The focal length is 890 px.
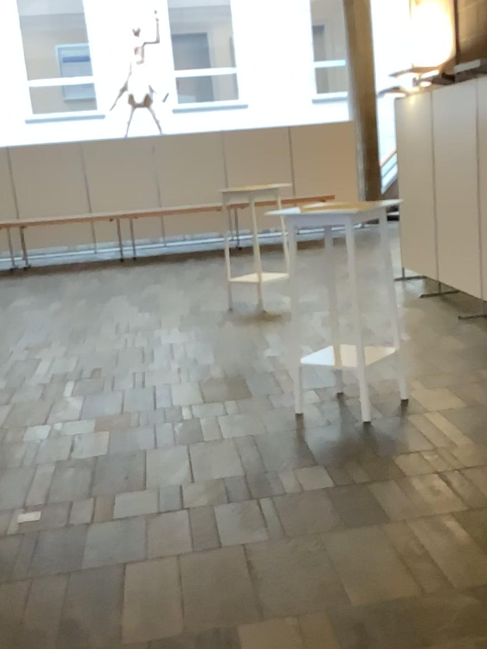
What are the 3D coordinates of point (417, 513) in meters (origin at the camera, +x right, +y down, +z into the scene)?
(0.71, 0.78, 3.60)

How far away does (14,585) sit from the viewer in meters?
3.36

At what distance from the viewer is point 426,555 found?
322cm

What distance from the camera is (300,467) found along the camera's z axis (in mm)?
4275

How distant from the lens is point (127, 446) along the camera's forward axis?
4804 mm

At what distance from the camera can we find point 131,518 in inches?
152

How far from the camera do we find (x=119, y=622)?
2.99 meters

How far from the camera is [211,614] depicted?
2.97 metres

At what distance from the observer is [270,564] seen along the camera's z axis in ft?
10.8

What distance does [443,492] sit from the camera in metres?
3.77
